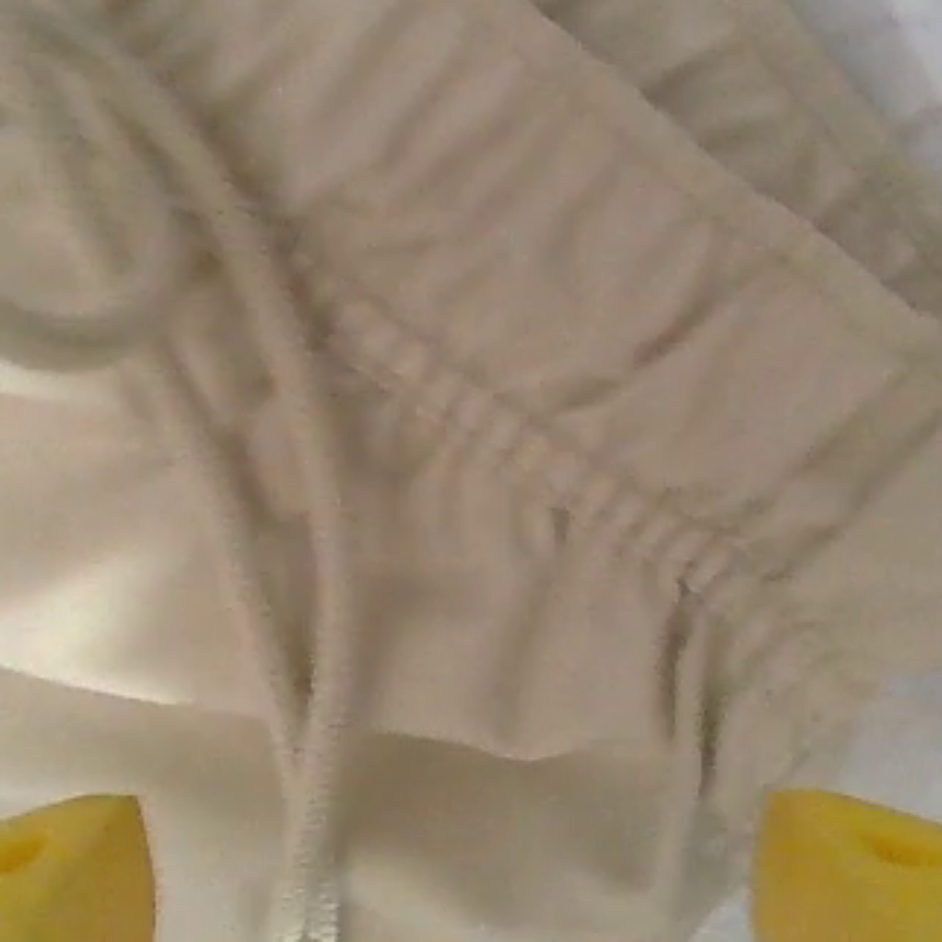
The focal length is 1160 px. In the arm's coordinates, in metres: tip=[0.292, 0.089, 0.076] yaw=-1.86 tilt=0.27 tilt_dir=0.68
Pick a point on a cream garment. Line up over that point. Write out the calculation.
Cream garment: at (676, 476)
Spot straight below the gripper: (551, 555)
Gap right in the image ~ 0.016 m
Gap up in the image ~ 0.011 m
Image right, in the arm's axes = (cos(yaw), sin(yaw)) = (cos(-1.86), sin(-1.86)) = (-0.285, -0.958)
Image up, in the arm's axes = (-sin(yaw), cos(yaw)) = (0.958, -0.285)
Move = gap right * image right + gap up * image up = 0.016 * (-0.285, -0.958) + 0.011 * (0.958, -0.285) = (0.006, -0.018) m
Target = tip + move = (0.292, 0.089) + (0.006, -0.018) = (0.298, 0.071) m
Length of the move = sqrt(0.006**2 + (-0.018)**2) = 0.019 m
Lined up to begin with (within 0.02 m)? 0.019 < 0.02, so yes
